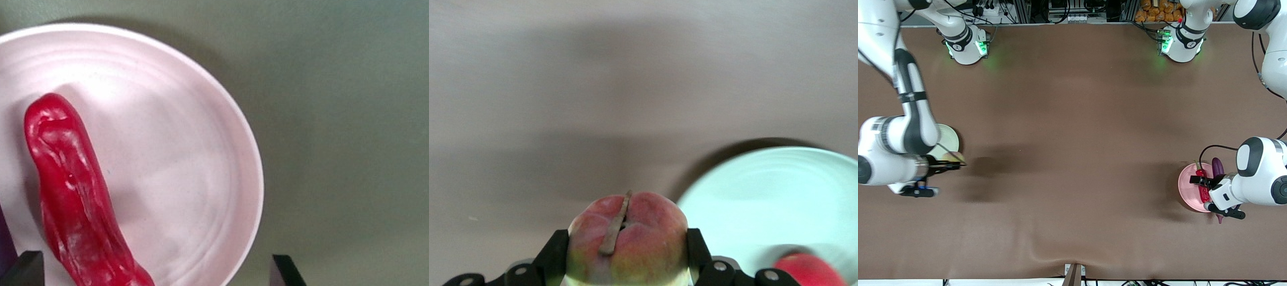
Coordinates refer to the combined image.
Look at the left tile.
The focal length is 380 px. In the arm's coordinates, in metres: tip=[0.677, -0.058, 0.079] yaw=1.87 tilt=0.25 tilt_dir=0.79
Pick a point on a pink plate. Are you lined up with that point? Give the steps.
Pink plate: pixel (189, 148)
Where the gripper would land: (149, 195)
Gap right in the picture ≈ 0.024 m
Gap up in the picture ≈ 0.031 m
Picture right, in the arm's axes = (cos(yaw), sin(yaw)) = (cos(1.87), sin(1.87)) = (-0.295, 0.956)
Picture up, in the arm's axes = (-sin(yaw), cos(yaw)) = (-0.956, -0.295)
Move = gap right · picture right + gap up · picture up = 0.024 · (-0.295, 0.956) + 0.031 · (-0.956, -0.295) = (-0.037, 0.014) m
Target = tip + move = (0.677, -0.058) + (-0.037, 0.014) = (0.640, -0.044) m
Length of the move = √((-0.037)² + 0.014²) = 0.040 m
Lined up (within 0.02 m)? 0.040 ≥ 0.02, so no
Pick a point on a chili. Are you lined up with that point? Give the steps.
Chili: pixel (82, 211)
Where the gripper would land: (149, 195)
Gap right in the picture ≈ -0.036 m
Gap up in the picture ≈ 0.008 m, after correcting for the viewing angle (in raw pixels, the point is below the landing spot)
Picture right, in the arm's axes = (cos(yaw), sin(yaw)) = (cos(1.87), sin(1.87)) = (-0.295, 0.956)
Picture up, in the arm's axes = (-sin(yaw), cos(yaw)) = (-0.956, -0.295)
Move = gap right · picture right + gap up · picture up = -0.036 · (-0.295, 0.956) + 0.008 · (-0.956, -0.295) = (0.003, -0.037) m
Target = tip + move = (0.677, -0.058) + (0.003, -0.037) = (0.680, -0.095) m
Length of the move = √(0.003² + (-0.037)²) = 0.037 m
Lined up (within 0.02 m)? 0.037 ≥ 0.02, so no
